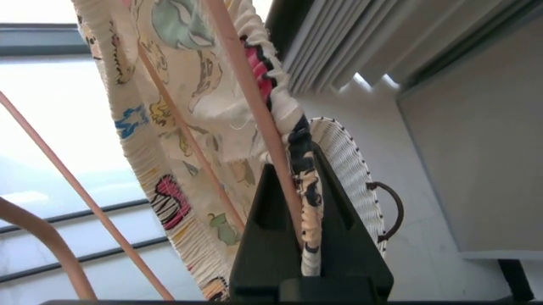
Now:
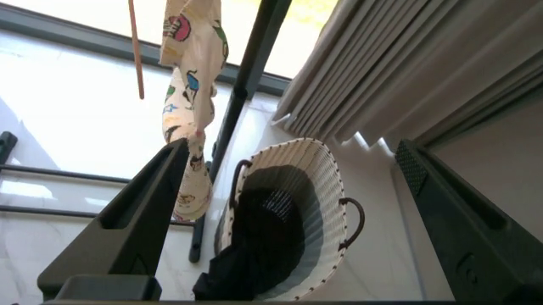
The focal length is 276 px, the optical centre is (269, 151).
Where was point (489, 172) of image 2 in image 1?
[510, 91]
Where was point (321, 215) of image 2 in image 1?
[346, 196]
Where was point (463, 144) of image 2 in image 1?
[477, 63]
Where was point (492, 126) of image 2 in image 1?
[512, 36]
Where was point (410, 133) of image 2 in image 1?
[415, 61]
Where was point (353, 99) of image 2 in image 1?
[349, 42]
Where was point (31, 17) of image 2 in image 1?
out of view
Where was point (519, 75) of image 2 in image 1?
out of view
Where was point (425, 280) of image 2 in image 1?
[446, 209]
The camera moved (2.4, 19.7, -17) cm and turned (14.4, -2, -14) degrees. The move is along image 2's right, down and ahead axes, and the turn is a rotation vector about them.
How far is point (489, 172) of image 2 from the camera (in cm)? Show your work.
In image 1: (510, 91)
Lens distortion: small
Corrected for the turn = (510, 91) rotated by (-14.4, 2, 14) degrees = (528, 223)
Shift in y = 223 − 172 = 51 px
Pixels from centre = 223 − 151 = 72 px
Depth = (focal length × move down − pixels from centre × move ahead) / shift = (276 × 19.7 − 72 × (-17)) / 51 = (5437.2 − (-1224)) / 51 = 6661.2 / 51 = 130.6 cm
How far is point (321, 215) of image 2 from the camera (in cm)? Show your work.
In image 1: (346, 196)
Lens distortion: small
Corrected for the turn = (346, 196) rotated by (-14.4, 2, 14) degrees = (340, 293)
Shift in y = 293 − 215 = 78 px
Pixels from centre = 293 − 151 = 142 px
Depth = (focal length × move down − pixels from centre × move ahead) / shift = (276 × 19.7 − 142 × (-17)) / 78 = (5437.2 − (-2414)) / 78 = 7851.2 / 78 = 100.7 cm
